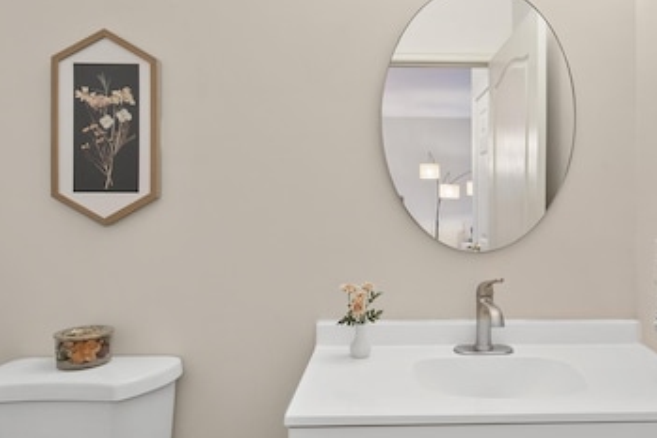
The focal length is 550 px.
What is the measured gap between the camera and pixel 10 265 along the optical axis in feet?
5.27

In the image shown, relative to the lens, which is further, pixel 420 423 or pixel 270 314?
pixel 270 314

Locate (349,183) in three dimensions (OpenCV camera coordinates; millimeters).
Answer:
(63, -98, 1494)

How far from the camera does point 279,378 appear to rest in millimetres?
1532

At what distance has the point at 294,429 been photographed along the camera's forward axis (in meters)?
1.03

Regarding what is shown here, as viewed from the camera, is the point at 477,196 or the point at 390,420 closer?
the point at 390,420

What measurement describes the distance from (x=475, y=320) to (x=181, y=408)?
0.81 meters

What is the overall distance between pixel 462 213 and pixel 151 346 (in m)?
0.90

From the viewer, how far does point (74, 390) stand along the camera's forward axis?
1.38 metres

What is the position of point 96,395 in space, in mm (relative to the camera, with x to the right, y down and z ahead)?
(-511, 400, 1379)

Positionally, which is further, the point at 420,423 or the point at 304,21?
the point at 304,21

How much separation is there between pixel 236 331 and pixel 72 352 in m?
0.37

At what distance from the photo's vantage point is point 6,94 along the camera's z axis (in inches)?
62.5

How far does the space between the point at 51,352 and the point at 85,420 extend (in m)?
0.30

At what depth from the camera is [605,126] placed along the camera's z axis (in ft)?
4.66

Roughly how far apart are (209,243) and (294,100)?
1.45 feet

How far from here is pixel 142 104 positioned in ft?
5.03

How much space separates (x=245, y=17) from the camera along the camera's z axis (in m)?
1.51

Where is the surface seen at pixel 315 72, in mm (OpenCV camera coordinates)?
(-28, -395, 1493)

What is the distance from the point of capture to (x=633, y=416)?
0.95m

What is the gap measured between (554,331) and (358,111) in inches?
31.5
